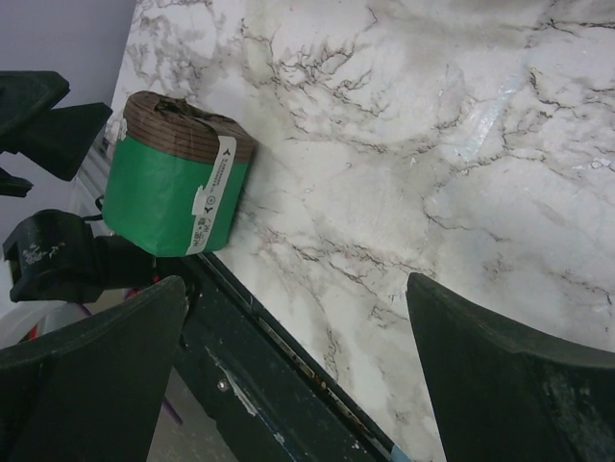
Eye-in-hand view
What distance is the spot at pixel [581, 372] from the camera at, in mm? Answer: ~52 millimetres.
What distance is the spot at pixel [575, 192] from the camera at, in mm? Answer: ~196 millimetres.
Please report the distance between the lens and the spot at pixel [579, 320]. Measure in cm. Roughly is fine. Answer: ~19 centimetres.
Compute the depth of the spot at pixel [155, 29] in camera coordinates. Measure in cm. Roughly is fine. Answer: ~48 centimetres.
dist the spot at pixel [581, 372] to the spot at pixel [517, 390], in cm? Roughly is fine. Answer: ~2 centimetres.
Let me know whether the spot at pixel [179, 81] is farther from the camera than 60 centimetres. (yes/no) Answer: No.
